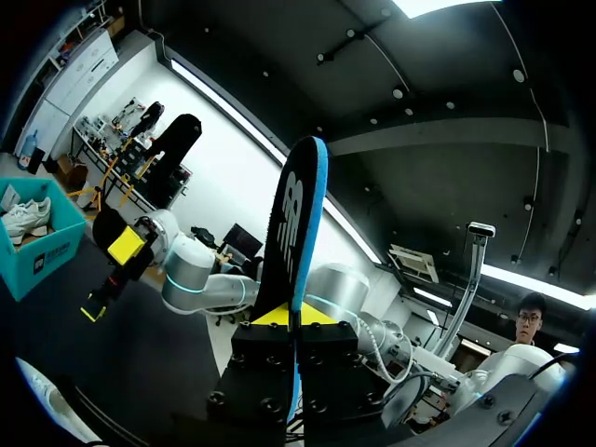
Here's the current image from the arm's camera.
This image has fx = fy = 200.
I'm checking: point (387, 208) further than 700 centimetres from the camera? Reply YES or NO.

NO.

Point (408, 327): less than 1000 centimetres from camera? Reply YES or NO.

YES.

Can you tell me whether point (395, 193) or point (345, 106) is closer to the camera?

Point (345, 106).

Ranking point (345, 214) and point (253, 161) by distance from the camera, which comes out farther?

Point (345, 214).

